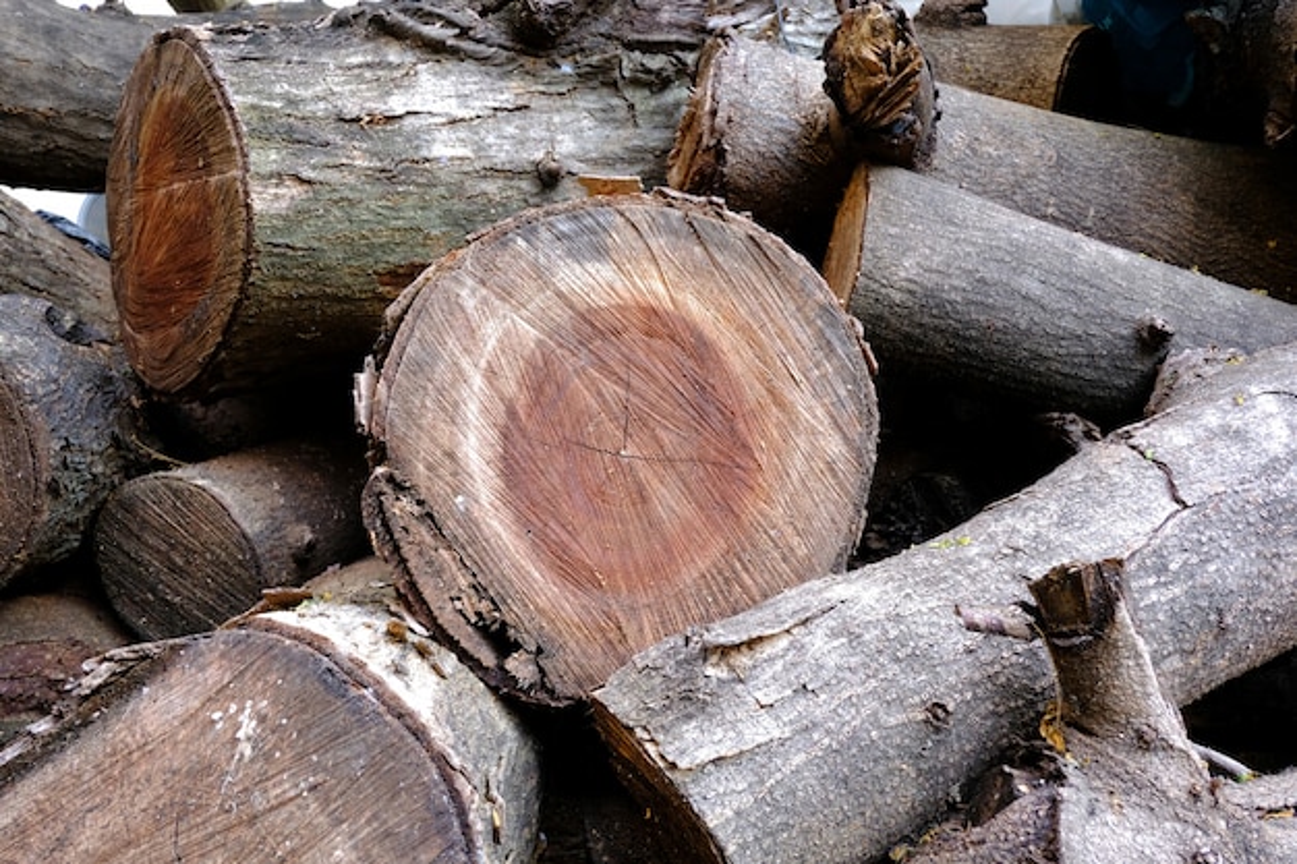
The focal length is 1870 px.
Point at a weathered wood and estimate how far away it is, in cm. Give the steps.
Pixel: (332, 210)
Opposite edges: (117, 260), (684, 69)
Size in pixels = sqrt((684 - 117)^2 + (260 - 69)^2) = 598 px
Actual size ≈ 40.0 cm
Distance = focal length * actual size / size in pixels = 1870 * 40.0 / 598 = 125.1 cm
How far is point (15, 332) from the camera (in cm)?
130.4
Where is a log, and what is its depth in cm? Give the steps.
Pixel: (612, 434)
Opposite edges: (392, 562), (840, 309)
Size in pixels = sqrt((840 - 392)^2 + (562 - 309)^2) = 515 px
Actual size ≈ 30.0 cm
Distance = focal length * actual size / size in pixels = 1870 * 30.0 / 515 = 108.9 cm
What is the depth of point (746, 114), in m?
1.33
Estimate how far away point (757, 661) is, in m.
1.01
